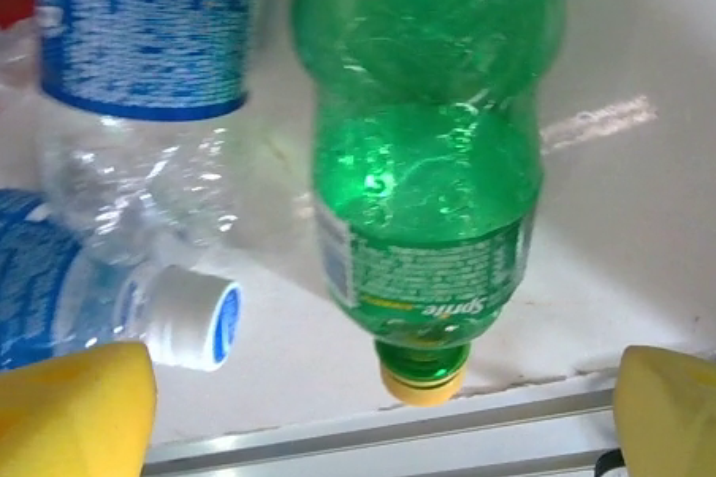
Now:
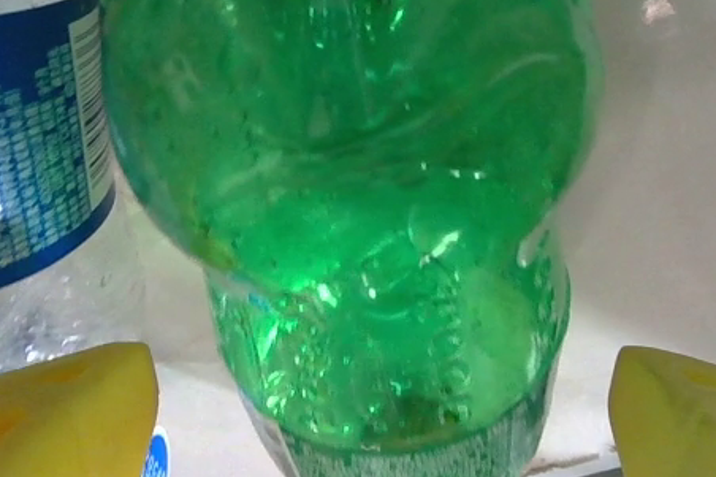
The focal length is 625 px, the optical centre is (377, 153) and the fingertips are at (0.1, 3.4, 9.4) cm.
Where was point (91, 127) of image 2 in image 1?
[253, 38]
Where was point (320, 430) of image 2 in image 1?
[373, 225]
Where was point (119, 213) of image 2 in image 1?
[251, 107]
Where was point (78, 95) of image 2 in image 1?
[252, 15]
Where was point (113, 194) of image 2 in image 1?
[251, 92]
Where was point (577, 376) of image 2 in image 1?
[552, 300]
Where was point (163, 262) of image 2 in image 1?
[261, 163]
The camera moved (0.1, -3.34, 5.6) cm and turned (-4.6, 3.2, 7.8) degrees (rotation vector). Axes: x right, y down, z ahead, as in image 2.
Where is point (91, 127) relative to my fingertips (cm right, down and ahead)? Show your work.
Match in image 1: (253, 38)
Lens distortion: small
With the camera's turn undone = (253, 38) rotated by (4.6, -3.2, -7.8) degrees = (195, 4)
Disparity in y = 4 - 127 = -123 px
Pixels from centre = 4 - 153 = -149 px
Depth = (focal length * move down - pixels from centre * move ahead) / disparity = (625 * (-3.34) - (-149) * 5.6) / (-123) = (-2087.5 - (-834.4)) / (-123) = -1253.1 / (-123) = 10.2 cm
Right of the camera = (x - centre x) * depth / focal length = (91 - 377) * 10.2 / 625 = -4.7 cm
Down from the camera = (y - centre y) * depth / focal length = (127 - 153) * 10.2 / 625 = -0.4 cm
From the fingertips = (right, down, depth) - fingertips = (-4.7, -0.4, 10.2) - (0.1, 3.4, 9.4) = (-4.8, -3.8, 0.8) cm
Would closing now pinch that exact spot? no
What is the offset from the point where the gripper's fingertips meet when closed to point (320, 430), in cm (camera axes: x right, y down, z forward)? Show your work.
Match in image 1: (373, 225)
Lens distortion: small
With the camera's turn undone = (373, 225) rotated by (4.6, -3.2, -7.8) degrees = (345, 177)
Disparity in y = 177 - 430 = -253 px
Pixels from centre = 177 - 153 = 24 px
Depth = (focal length * move down - pixels from centre * move ahead) / disparity = (625 * (-3.34) - 24 * 5.6) / (-253) = (-2087.5 - 134.4) / (-253) = -2221.9 / (-253) = 8.8 cm
Right of the camera = (x - centre x) * depth / focal length = (320 - 377) * 8.8 / 625 = -0.8 cm
Down from the camera = (y - centre y) * depth / focal length = (430 - 153) * 8.8 / 625 = 3.9 cm
From the fingertips = (right, down, depth) - fingertips = (-0.8, 3.9, 8.8) - (0.1, 3.4, 9.4) = (-0.9, 0.5, -0.6) cm
Would closing now pinch that exact spot? yes
